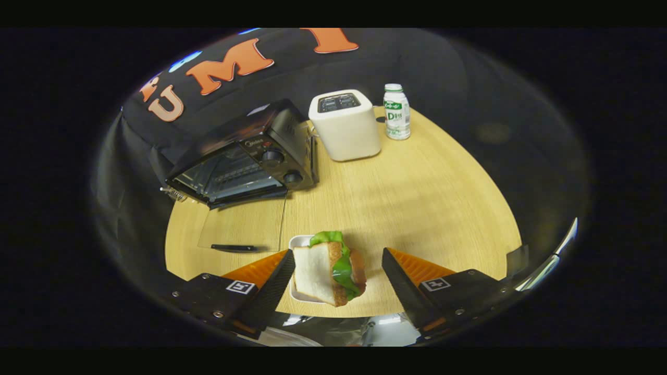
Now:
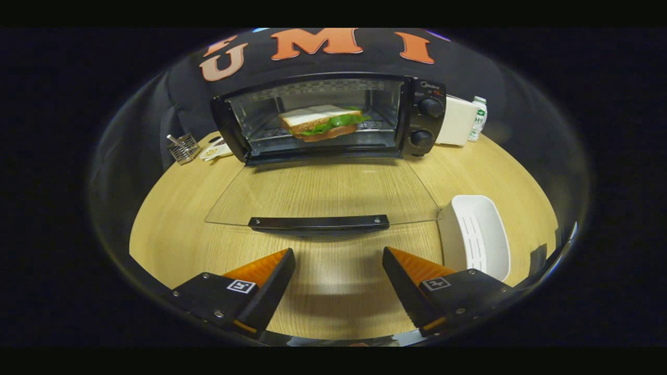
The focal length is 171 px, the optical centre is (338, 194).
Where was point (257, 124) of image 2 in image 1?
[204, 181]
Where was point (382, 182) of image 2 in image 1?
[275, 217]
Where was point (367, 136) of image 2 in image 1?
[265, 178]
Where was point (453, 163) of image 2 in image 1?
[353, 181]
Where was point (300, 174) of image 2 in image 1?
[234, 214]
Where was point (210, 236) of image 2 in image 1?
[200, 259]
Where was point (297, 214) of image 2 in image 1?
[231, 244]
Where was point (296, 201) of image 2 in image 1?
[231, 236]
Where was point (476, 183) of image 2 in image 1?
[375, 201]
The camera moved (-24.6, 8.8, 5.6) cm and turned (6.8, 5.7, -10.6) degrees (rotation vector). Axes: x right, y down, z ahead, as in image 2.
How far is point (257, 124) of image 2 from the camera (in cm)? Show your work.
Same point in image 1: (204, 181)
Lens distortion: too large to triangulate
Estimated depth ≈ 30.2 cm
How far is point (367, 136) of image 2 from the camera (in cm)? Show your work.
Same point in image 1: (265, 178)
Lens distortion: too large to triangulate
Estimated depth ≈ 29.0 cm
